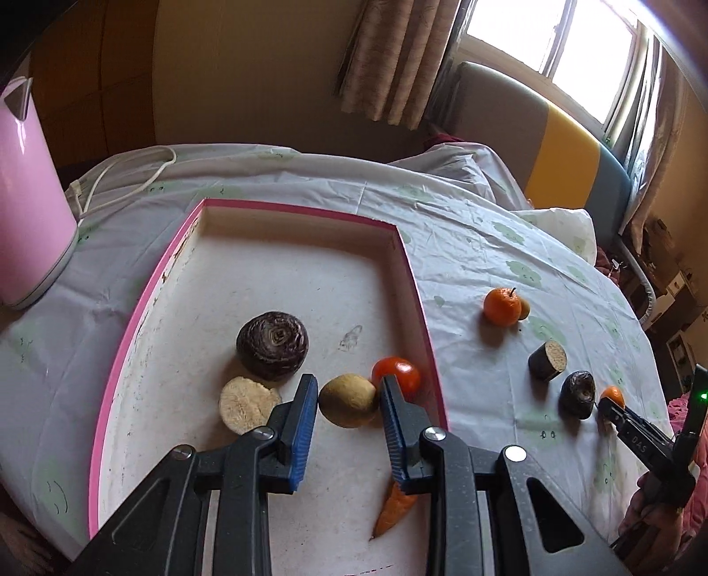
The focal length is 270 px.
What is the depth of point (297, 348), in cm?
15.1
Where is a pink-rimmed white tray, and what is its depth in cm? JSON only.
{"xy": [239, 261], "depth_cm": 21.0}
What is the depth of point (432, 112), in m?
0.855
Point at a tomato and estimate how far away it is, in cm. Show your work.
Pixel: (404, 372)
Edges: (374, 365), (419, 386)
Size in the image = √((419 − 374)² + (386 − 365)²) = 50 px
Real size ≈ 3.0 cm
Distance from the camera = focal length × real size ÷ size in the image = 270 × 3.0 ÷ 50 = 16.2 cm
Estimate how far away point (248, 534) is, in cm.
4.1
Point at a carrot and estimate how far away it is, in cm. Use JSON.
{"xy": [397, 504], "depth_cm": 11.6}
